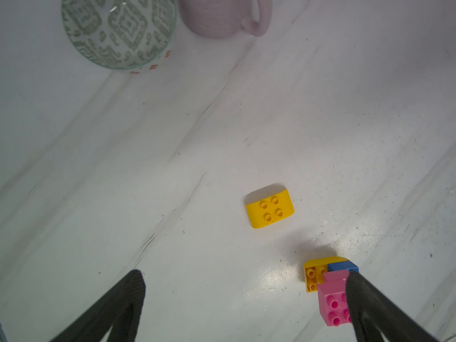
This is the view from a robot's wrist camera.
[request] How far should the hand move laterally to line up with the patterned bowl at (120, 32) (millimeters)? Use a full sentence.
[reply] The sideways correction needed to align the end effector with the patterned bowl at (120, 32) is 153 millimeters left.
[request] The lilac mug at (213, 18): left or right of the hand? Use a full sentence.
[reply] The lateral correction needed for the lilac mug at (213, 18) is to the left.
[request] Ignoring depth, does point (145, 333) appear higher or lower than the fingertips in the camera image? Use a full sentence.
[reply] In the camera image, point (145, 333) appears lower than the fingertips.
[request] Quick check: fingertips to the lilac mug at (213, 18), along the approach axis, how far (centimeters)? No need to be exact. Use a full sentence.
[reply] In the pointing direction, the distance still to close between the jaws and the lilac mug at (213, 18) is 22 centimeters.
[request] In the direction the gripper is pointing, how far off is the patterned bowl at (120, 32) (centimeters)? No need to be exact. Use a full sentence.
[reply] Projected onto the approach axis, the distance from the fingertips to the patterned bowl at (120, 32) comes to 22 centimeters.
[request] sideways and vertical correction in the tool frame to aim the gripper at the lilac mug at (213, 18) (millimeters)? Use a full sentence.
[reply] The alignment correction needed for the lilac mug at (213, 18) in the gripper's frame is 39 millimeters left and 137 millimeters up.
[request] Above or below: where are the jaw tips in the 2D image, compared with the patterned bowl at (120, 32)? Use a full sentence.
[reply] In the 2D image, the jaw tips are below the patterned bowl at (120, 32).
